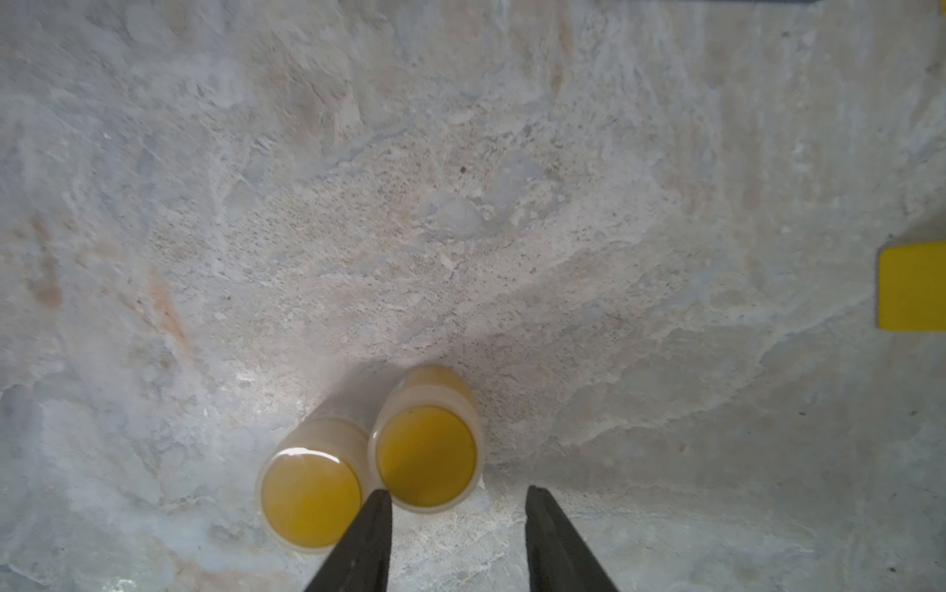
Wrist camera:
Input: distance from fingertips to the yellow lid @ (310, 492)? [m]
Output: 0.044
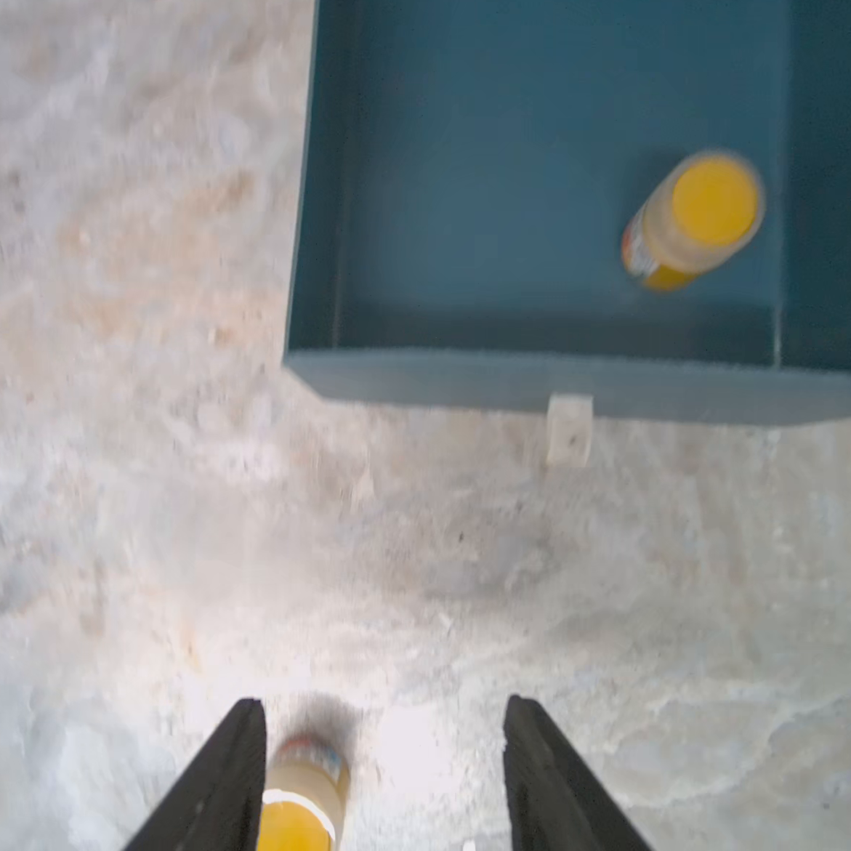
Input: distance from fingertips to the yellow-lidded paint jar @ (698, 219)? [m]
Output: 0.172
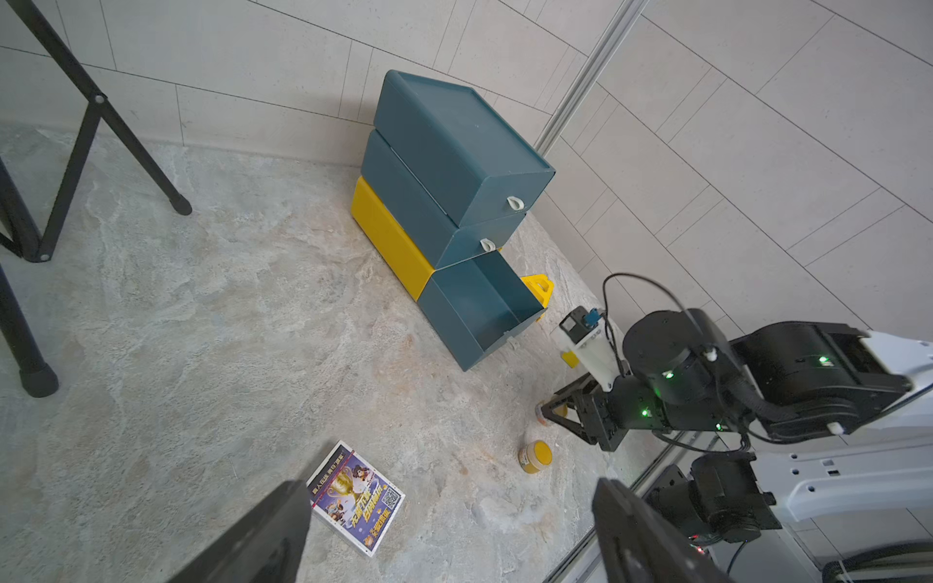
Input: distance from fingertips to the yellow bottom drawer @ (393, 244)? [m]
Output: 0.427
